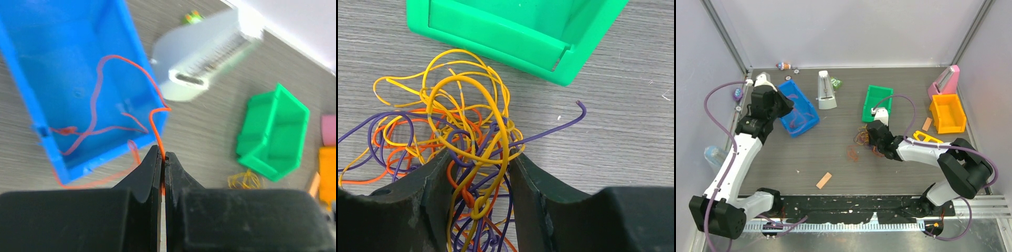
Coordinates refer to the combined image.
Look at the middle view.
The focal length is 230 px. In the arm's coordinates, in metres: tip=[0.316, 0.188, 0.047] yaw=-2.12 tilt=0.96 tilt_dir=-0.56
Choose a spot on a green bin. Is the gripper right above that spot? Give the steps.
Green bin: at (499, 31)
Spot straight below the gripper: (482, 152)
Error right in the picture ≈ 0.010 m
Error up in the picture ≈ 0.077 m
Picture right, in the arm's axes = (cos(yaw), sin(yaw)) = (cos(-2.12), sin(-2.12)) = (-0.522, -0.853)
Picture up, in the arm's axes = (-sin(yaw), cos(yaw)) = (0.853, -0.522)
Move = error right × picture right + error up × picture up = 0.010 × (-0.522, -0.853) + 0.077 × (0.853, -0.522) = (0.060, -0.049) m
Target = tip + move = (0.316, 0.188) + (0.060, -0.049) = (0.376, 0.139) m
Distance to move = √(0.060² + (-0.049)²) = 0.077 m
Lined up (within 0.02 m)? 0.077 ≥ 0.02, so no
